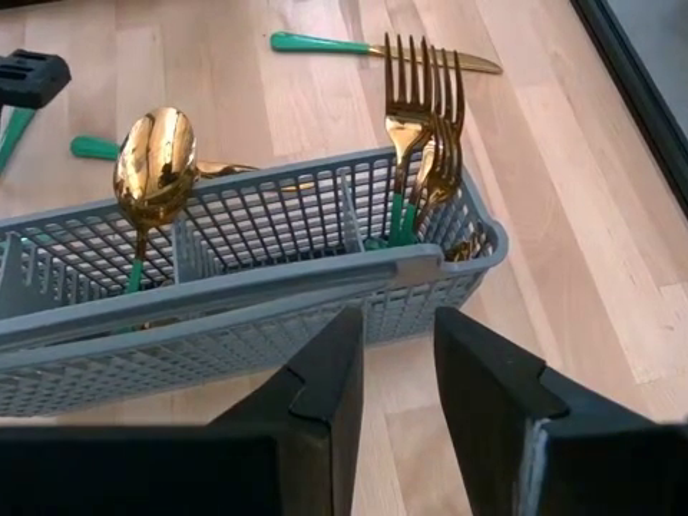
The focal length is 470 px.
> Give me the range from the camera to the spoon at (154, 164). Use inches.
approximately 10.3 in
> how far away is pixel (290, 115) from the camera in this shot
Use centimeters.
approximately 44.6 cm
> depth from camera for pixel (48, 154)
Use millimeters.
approximately 440 mm
